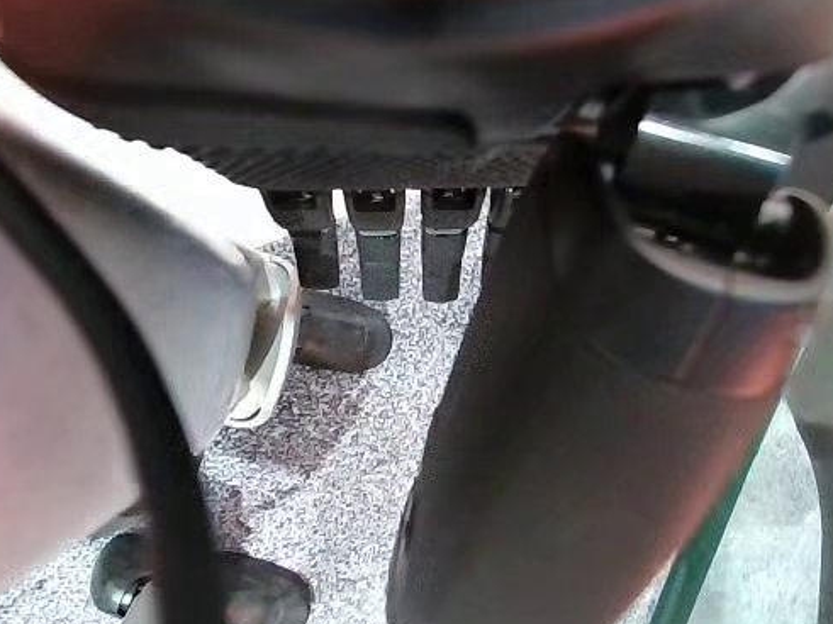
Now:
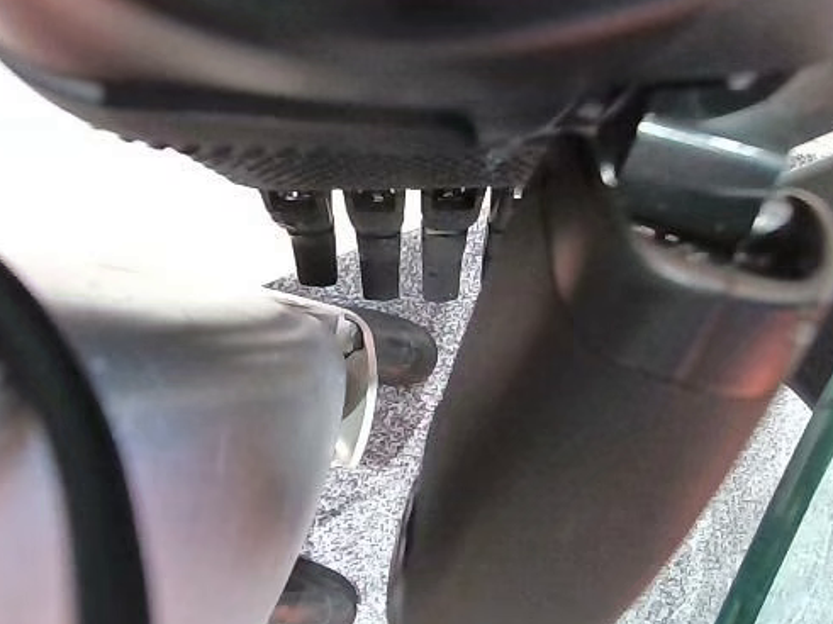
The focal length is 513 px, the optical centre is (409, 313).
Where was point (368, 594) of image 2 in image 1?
[323, 591]
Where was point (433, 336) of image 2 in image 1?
[389, 321]
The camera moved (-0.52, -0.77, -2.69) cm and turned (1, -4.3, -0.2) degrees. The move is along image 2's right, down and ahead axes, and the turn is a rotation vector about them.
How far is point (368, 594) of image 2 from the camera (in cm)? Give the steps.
In image 1: (323, 591)
Lens distortion: small
With the camera's turn undone = (323, 591) rotated by (-1, 4.3, 0.2) degrees = (361, 600)
Parallax in x = 361 − 368 = -7 px, too small to triangulate
Estimated depth ≈ 56.7 cm
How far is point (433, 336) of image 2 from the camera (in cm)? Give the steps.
In image 1: (389, 321)
Lens distortion: small
With the camera's turn undone = (389, 321) rotated by (-1, 4.3, 0.2) degrees = (427, 330)
Parallax in x = 427 − 433 = -6 px, too small to triangulate
Estimated depth ≈ 56.7 cm
